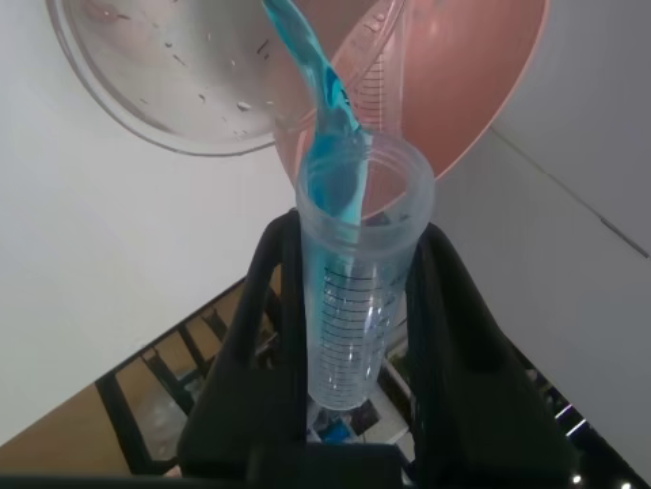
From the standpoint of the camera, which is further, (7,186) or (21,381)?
(21,381)

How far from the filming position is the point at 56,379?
0.329m

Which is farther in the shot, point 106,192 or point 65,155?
point 106,192

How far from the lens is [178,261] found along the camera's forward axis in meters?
0.313

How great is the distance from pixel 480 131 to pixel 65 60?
0.728ft

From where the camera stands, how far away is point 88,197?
22.7 centimetres

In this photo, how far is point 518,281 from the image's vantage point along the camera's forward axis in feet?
1.641

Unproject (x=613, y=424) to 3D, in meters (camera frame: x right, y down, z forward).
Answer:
(0.311, 0.194, 0.476)

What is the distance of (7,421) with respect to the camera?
1.089ft

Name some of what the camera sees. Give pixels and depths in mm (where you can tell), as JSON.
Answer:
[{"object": "tube", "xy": [351, 292], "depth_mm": 114}, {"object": "beaker", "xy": [168, 82]}]

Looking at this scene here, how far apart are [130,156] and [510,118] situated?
1.047ft

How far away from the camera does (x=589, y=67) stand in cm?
29.6

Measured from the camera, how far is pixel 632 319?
15.45 inches

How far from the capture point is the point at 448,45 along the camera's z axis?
10.14 inches

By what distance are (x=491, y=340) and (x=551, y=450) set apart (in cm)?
2.2

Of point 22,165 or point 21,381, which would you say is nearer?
point 22,165

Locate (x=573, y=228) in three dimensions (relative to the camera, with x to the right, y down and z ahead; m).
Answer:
(0.223, -0.014, 0.400)

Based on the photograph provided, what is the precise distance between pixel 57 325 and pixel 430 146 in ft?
0.887
